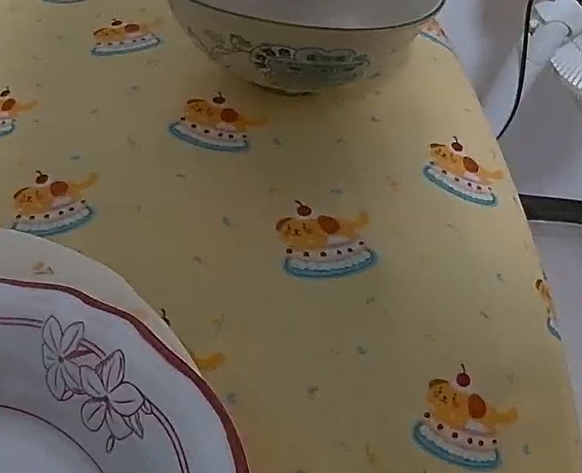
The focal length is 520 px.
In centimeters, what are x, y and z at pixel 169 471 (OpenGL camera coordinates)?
(-2.7, -5.3, -10.8)

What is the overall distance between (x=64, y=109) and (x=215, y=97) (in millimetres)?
74

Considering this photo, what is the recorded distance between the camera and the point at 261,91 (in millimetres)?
252

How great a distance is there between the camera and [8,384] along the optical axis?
0.13 m

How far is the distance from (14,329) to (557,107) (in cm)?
95.8

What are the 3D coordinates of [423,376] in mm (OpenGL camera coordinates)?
(50, -49, -186)

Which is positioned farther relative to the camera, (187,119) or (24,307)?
(187,119)

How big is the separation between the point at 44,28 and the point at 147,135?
12.3 cm

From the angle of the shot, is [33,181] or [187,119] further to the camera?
[187,119]

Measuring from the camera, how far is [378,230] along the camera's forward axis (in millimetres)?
216

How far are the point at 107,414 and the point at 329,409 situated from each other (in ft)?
0.27

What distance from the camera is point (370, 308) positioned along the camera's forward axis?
197 millimetres

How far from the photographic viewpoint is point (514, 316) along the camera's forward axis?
0.670 feet

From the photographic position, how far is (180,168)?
0.22 m

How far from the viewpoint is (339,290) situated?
0.20 meters

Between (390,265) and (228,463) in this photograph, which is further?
(390,265)

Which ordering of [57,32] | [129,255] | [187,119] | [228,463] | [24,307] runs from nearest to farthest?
[228,463] → [24,307] → [129,255] → [187,119] → [57,32]

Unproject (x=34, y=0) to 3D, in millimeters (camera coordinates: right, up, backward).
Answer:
(-156, 168, -292)

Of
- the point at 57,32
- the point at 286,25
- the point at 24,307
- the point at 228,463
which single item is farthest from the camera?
the point at 57,32

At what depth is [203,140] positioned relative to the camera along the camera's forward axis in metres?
0.23

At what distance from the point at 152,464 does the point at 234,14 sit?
0.15 metres

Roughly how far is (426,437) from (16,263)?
0.15 m

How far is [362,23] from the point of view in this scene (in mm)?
245
